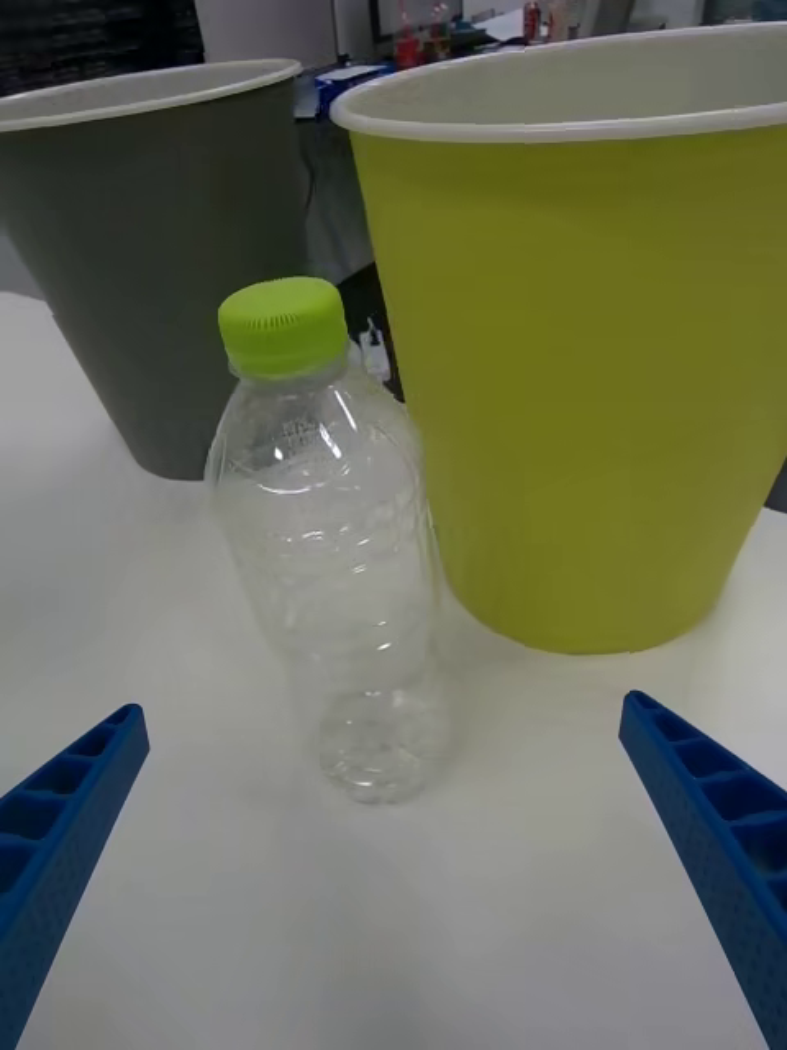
Operator: Which is more close to camera, the green bin at (x=589, y=376) or the plastic bottle at (x=338, y=558)?
Robot: The plastic bottle.
